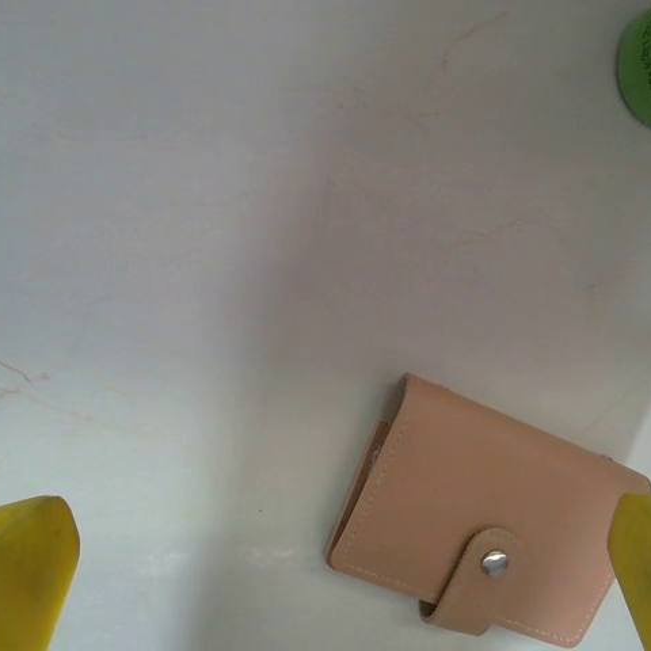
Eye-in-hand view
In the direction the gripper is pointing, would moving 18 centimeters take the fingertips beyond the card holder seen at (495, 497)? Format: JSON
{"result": true}
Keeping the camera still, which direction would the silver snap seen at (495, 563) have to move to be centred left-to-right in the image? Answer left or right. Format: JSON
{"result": "left"}
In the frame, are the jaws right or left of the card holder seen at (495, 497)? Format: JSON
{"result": "left"}
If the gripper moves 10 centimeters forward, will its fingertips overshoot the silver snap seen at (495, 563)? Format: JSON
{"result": true}
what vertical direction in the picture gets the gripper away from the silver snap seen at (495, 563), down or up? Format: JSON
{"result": "up"}
